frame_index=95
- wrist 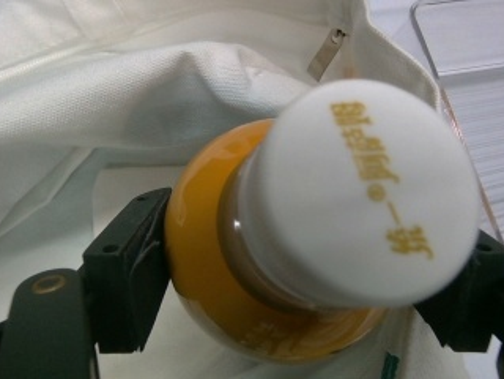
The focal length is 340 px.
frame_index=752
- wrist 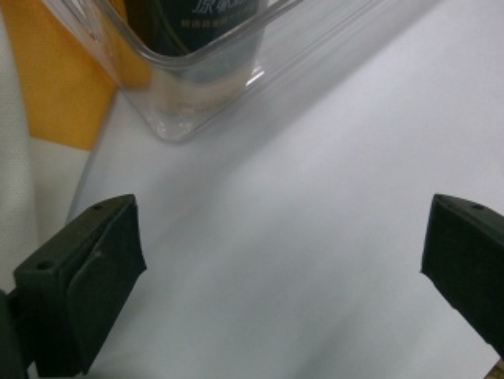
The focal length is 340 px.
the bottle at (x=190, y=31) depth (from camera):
10.3 centimeters
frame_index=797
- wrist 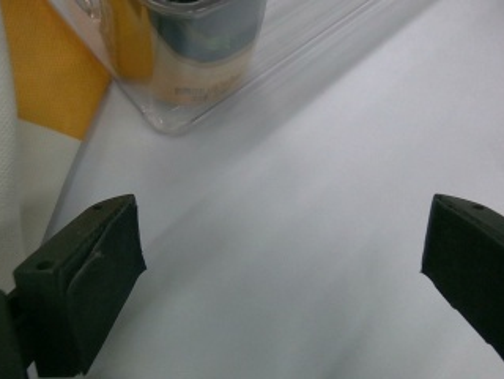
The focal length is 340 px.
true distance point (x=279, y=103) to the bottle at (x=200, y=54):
6.1 centimeters
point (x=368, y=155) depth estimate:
17.1 centimeters
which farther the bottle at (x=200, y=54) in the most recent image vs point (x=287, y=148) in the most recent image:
Point (x=287, y=148) in the most recent image
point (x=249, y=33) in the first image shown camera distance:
16.5 centimeters
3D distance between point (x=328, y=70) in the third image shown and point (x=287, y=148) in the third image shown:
5.0 centimeters
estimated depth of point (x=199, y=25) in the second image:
10.3 centimeters
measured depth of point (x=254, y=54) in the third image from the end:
14.6 centimeters
